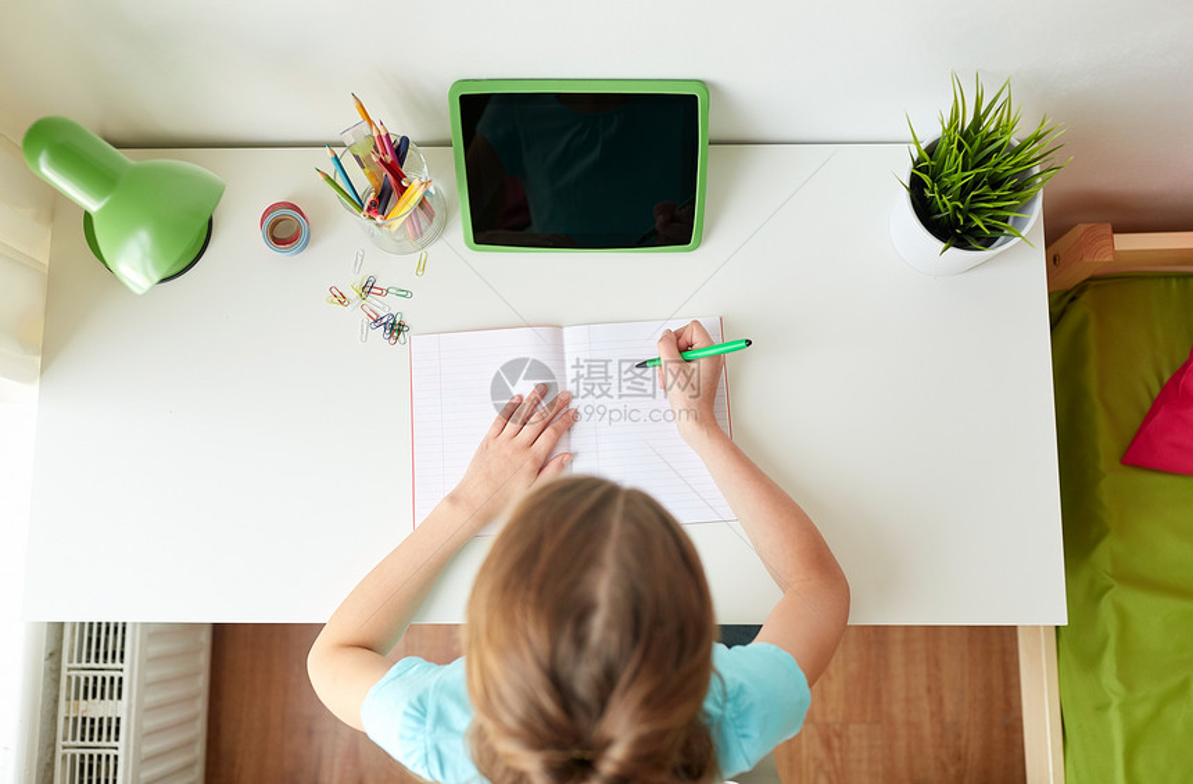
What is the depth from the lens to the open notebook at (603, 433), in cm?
84.0
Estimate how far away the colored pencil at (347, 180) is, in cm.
79.3
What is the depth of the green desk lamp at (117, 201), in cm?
68.2
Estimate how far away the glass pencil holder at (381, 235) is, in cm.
85.1
